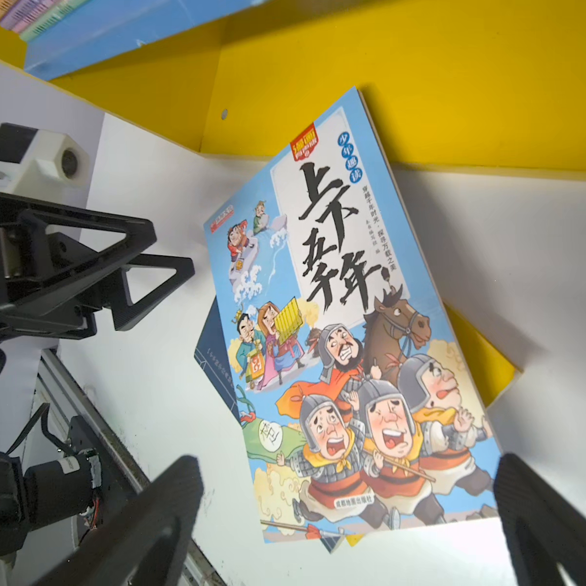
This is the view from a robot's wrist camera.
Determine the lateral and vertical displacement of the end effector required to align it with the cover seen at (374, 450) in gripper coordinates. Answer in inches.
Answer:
It's 0.6 inches right and 2.7 inches down.
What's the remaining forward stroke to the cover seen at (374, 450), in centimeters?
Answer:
6.3 centimeters ahead.
